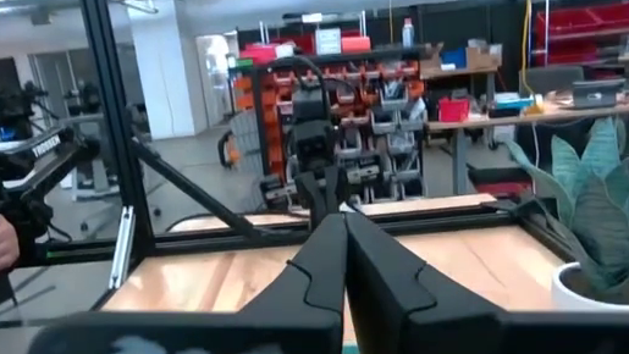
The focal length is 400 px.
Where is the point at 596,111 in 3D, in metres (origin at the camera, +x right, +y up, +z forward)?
(1.586, 0.369, 2.237)

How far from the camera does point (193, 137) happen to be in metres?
5.247

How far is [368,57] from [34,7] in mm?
4196

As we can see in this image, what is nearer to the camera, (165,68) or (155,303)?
(155,303)

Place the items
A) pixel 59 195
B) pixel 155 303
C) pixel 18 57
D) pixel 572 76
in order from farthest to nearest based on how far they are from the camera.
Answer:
pixel 18 57 > pixel 59 195 > pixel 572 76 > pixel 155 303

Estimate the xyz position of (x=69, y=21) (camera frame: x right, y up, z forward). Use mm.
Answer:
(-2755, 1747, 4266)

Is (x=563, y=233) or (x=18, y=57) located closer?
(x=563, y=233)

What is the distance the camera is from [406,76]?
85.17 inches

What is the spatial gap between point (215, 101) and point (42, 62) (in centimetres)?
196.7

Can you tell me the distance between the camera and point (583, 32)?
11.047 ft

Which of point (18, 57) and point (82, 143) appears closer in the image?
point (82, 143)

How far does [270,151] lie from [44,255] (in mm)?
1984

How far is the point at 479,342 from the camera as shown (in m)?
0.039

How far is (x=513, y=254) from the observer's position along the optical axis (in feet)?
2.111

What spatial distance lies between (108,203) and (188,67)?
240.2 centimetres

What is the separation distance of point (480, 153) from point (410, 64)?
1.818 meters

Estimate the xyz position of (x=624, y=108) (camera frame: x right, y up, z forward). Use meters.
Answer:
(1.732, 0.387, 2.224)

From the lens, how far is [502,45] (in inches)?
138.19

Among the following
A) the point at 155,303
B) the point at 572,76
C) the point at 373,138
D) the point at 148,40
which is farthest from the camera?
the point at 148,40

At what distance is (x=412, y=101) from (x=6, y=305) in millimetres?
2523

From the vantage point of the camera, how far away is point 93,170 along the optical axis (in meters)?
2.983

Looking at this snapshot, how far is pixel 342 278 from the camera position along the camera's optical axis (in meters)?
0.070

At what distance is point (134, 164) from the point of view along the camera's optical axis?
2.351ft
